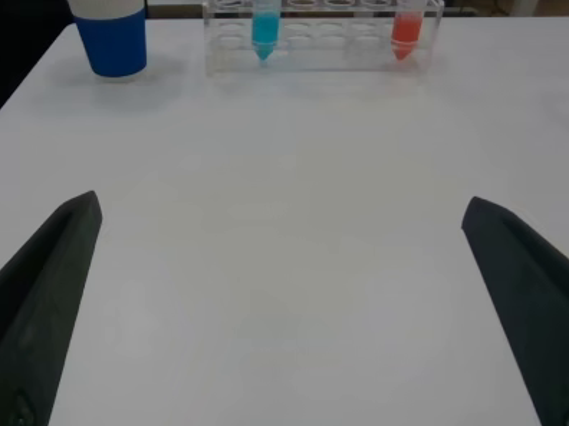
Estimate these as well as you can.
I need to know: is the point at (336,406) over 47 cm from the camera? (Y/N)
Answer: N
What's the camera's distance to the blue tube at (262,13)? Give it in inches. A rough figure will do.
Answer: 18 in
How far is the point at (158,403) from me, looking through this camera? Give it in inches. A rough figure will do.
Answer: 9 in
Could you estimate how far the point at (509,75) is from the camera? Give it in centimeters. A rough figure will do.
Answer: 53 cm
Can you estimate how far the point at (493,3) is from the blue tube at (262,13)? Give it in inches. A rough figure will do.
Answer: 116 in
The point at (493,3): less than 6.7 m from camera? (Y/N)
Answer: Y
